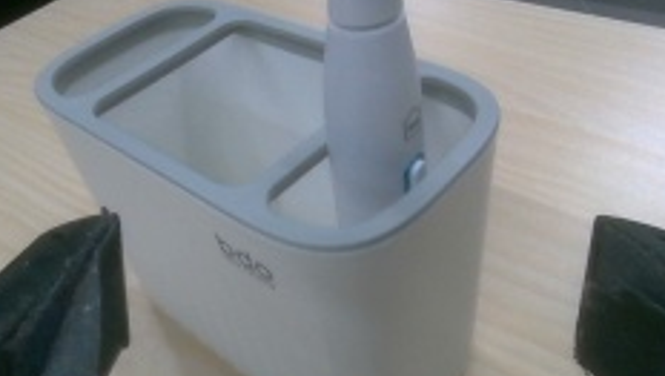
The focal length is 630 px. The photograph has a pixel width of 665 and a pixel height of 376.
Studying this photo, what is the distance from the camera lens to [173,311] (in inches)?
10.12

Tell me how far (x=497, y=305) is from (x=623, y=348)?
17.2 cm

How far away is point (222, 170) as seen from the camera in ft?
0.859

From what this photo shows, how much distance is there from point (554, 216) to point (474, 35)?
0.570 ft

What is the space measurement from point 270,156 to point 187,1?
0.225 ft

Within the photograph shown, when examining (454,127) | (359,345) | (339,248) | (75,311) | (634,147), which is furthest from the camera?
(634,147)

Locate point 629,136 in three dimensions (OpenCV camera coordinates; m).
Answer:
(0.151, -0.026, 0.329)

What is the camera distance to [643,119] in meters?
0.339

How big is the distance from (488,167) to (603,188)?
16.0 cm

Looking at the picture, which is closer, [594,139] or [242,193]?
[242,193]

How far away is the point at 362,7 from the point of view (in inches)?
4.99

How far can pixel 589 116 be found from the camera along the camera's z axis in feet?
1.130

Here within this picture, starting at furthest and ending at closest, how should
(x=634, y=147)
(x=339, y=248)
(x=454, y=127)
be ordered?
(x=634, y=147) → (x=454, y=127) → (x=339, y=248)

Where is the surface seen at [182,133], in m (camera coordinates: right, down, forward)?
(-0.054, -0.019, 0.220)

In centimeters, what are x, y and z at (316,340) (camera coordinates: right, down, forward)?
(-0.4, 4.1, 16.6)

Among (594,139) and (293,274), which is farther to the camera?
(594,139)

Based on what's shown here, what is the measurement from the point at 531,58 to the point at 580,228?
0.146 metres

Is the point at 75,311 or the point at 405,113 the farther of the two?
the point at 405,113

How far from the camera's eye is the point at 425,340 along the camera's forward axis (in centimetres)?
18.3

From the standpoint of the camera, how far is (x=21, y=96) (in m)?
0.426

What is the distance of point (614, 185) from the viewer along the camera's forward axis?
303mm

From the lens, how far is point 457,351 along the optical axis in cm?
21.2

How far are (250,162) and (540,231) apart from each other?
13.3 cm
